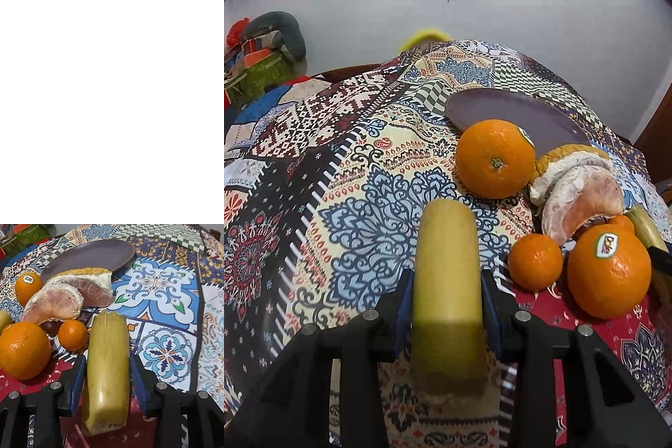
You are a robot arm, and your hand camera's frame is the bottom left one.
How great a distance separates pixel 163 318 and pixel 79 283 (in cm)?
10.6

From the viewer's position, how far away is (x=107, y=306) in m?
0.18

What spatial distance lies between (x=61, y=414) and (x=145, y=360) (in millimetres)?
90

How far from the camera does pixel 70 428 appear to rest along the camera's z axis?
3.99 inches

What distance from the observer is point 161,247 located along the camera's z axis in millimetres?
241

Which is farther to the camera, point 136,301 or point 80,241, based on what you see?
point 80,241

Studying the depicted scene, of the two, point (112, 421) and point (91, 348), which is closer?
point (112, 421)

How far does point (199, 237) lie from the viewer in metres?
0.28

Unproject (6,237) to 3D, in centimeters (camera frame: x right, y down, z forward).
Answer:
(-121.1, -110.0, 98.2)

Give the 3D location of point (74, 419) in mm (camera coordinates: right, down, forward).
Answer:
(-32, 73, 106)

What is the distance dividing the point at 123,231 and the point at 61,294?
348mm

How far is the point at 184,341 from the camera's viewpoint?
0.447ft

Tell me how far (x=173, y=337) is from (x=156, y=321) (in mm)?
26

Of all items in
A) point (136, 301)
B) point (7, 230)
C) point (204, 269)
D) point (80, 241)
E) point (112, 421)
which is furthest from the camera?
point (7, 230)

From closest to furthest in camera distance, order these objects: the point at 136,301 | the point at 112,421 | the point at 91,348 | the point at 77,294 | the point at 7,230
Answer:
the point at 112,421 < the point at 91,348 < the point at 77,294 < the point at 136,301 < the point at 7,230

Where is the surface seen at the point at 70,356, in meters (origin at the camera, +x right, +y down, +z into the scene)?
(-0.046, 0.023, 0.151)

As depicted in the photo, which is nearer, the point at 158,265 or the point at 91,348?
the point at 91,348

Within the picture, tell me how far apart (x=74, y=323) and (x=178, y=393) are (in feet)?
0.37

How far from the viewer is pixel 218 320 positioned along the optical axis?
0.475 feet

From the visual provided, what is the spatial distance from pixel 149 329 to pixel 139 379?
0.07 meters

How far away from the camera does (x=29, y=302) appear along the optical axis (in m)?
0.16

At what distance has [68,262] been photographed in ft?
0.86

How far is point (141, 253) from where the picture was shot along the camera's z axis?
0.798 feet
